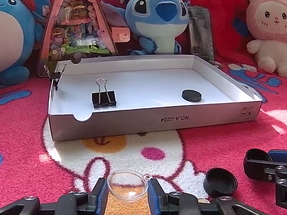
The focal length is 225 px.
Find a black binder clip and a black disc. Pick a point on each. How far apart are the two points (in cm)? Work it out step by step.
Black binder clip: pixel (103, 98), depth ~ 32.3 cm
Black disc: pixel (192, 95), depth ~ 35.4 cm
Gap in the image plane ~ 14.0 cm
Depth gap = 35.4 - 32.3 = 3.1 cm
Total distance = sqrt(gap in the image plane**2 + depth gap**2) = sqrt(14.0**2 + 3.1**2) = 14.3 cm
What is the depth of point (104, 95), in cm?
32.6
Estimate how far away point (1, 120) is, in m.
0.284
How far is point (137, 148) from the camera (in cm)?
24.9
